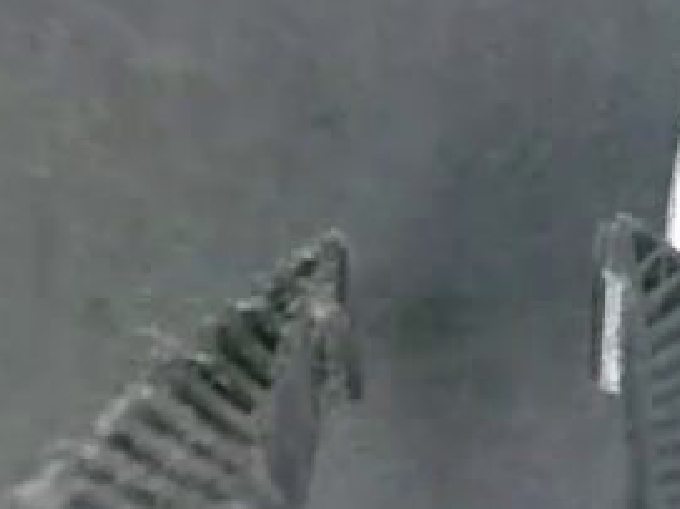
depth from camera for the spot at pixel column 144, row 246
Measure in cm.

15 cm.

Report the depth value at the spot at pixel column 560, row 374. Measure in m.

0.15 m.

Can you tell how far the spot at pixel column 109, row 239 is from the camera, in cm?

15 cm.

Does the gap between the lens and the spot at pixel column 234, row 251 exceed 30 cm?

No.

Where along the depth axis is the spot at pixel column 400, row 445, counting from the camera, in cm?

15 cm.

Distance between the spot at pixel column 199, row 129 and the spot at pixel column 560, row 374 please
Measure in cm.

6 cm.

